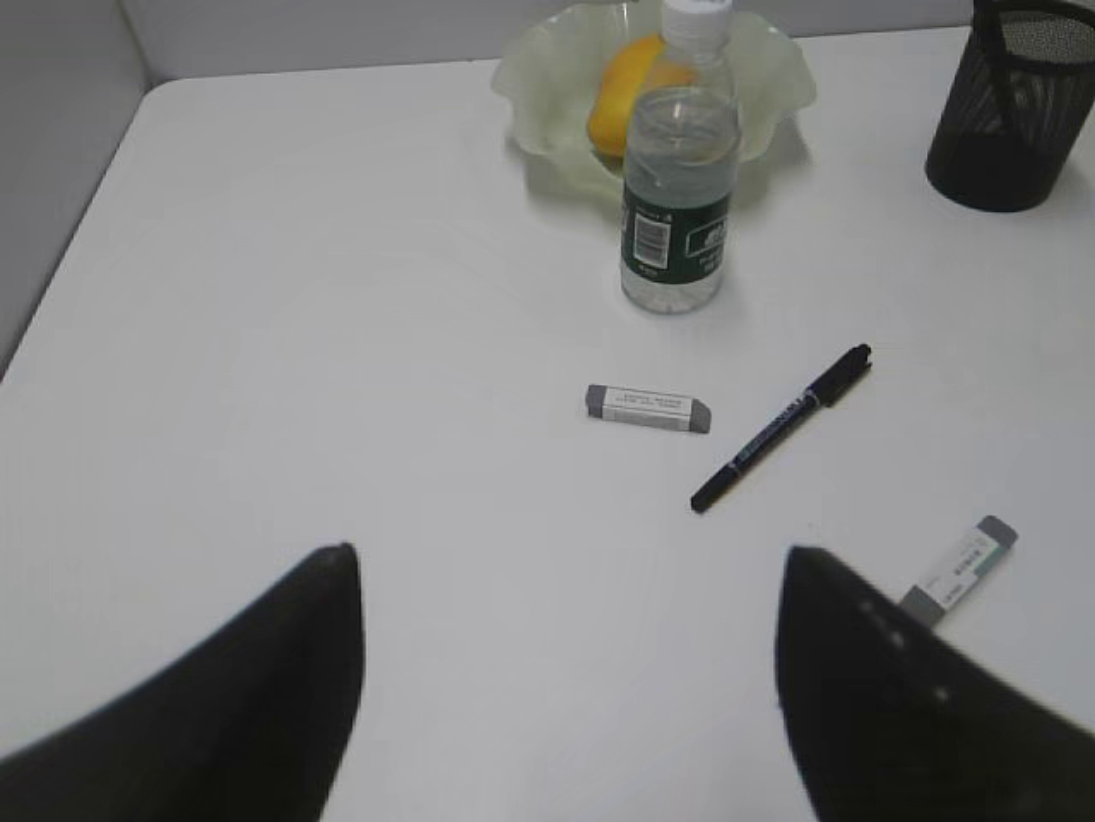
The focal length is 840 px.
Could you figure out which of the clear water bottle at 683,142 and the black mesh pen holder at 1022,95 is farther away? black mesh pen holder
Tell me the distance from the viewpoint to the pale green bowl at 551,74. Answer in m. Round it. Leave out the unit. 0.61
